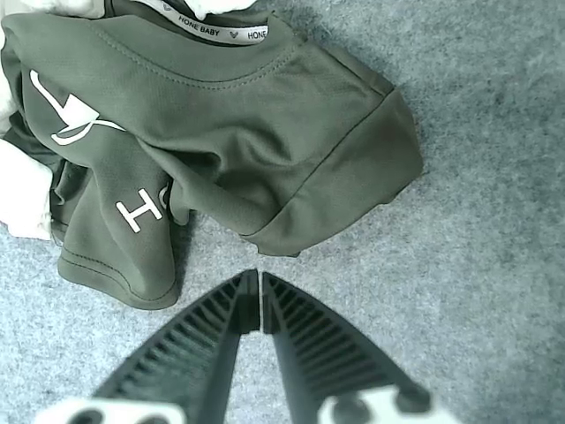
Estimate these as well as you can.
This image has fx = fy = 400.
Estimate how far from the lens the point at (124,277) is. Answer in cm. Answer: 25.3
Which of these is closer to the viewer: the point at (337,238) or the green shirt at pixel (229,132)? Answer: green shirt at pixel (229,132)
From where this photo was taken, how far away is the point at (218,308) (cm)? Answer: 11.3
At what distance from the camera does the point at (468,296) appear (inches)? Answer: 8.9
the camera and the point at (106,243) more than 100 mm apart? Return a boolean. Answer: true
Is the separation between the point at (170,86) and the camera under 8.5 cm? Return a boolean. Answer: false
